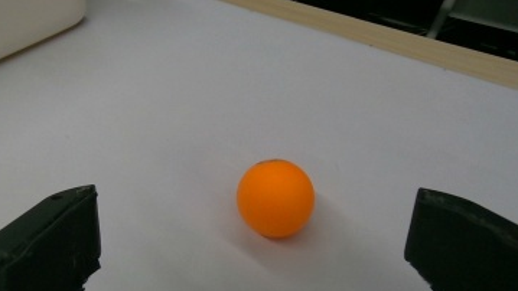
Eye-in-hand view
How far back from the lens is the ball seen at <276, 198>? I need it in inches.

5.9 in.

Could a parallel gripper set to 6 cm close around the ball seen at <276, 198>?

Yes.

